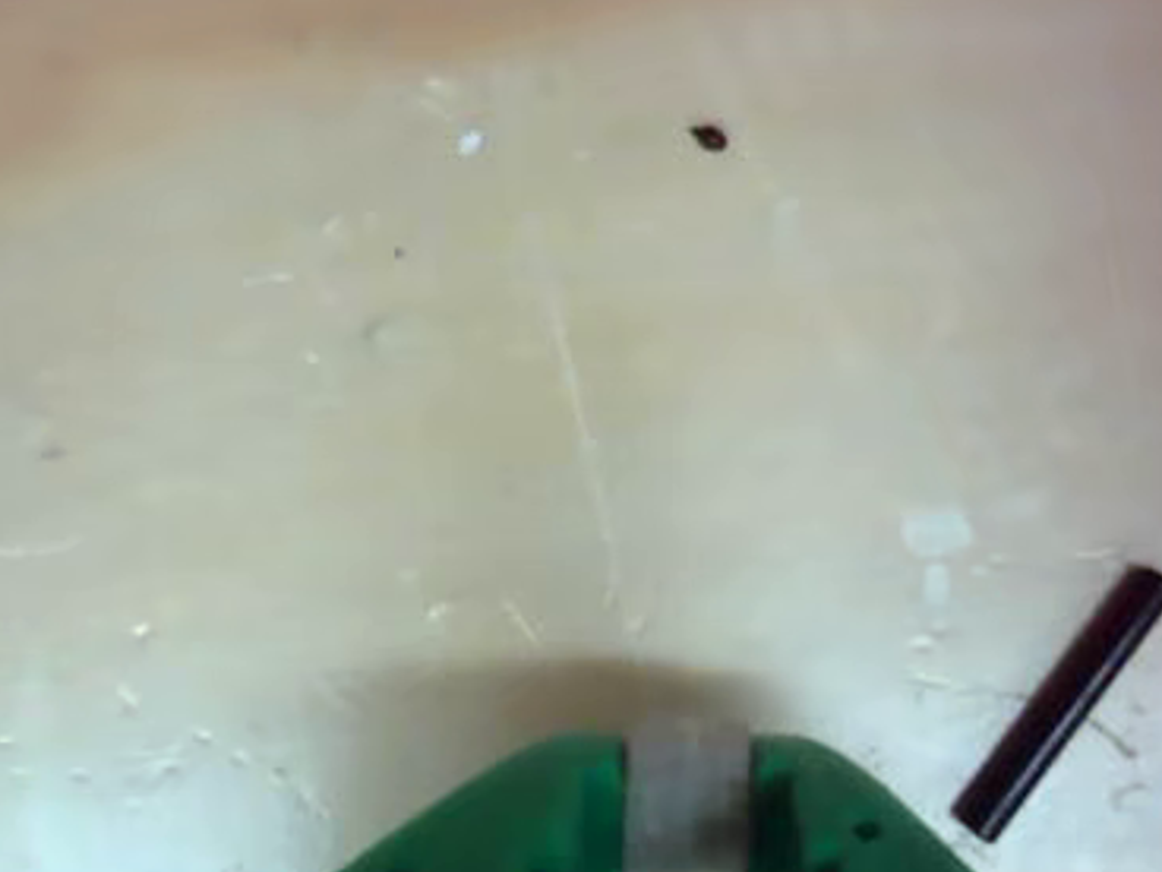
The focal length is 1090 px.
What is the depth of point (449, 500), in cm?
15.1
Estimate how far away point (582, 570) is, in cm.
15.0
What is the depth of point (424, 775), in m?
0.15
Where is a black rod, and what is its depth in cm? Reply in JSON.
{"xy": [1062, 702], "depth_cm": 14.8}
